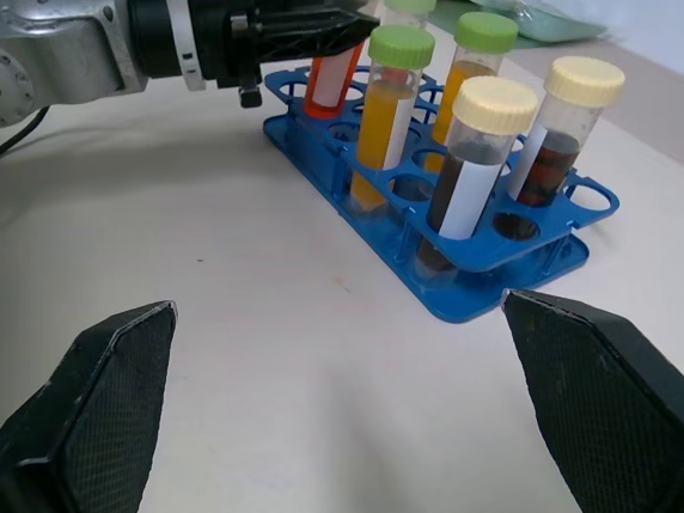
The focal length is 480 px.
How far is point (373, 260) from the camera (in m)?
0.30
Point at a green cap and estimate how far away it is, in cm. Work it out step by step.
Pixel: (396, 46)
Edges: (369, 43), (433, 51)
Span in pixels = sqrt((433 - 369)**2 + (51 - 43)**2) = 64 px
Real span ~ 3.4 cm
Depth = focal length * real span / span in pixels = 480 * 3.4 / 64 = 25.5 cm
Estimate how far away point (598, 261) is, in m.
0.31
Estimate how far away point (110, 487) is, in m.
0.07
